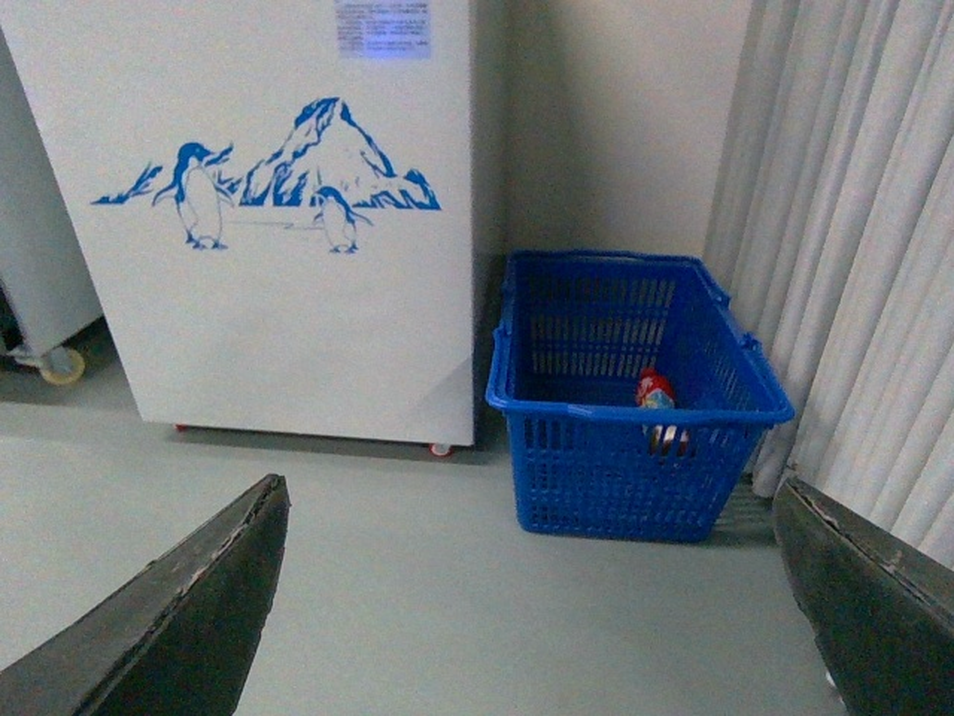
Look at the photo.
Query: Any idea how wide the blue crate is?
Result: The width of the blue crate is 333 mm.
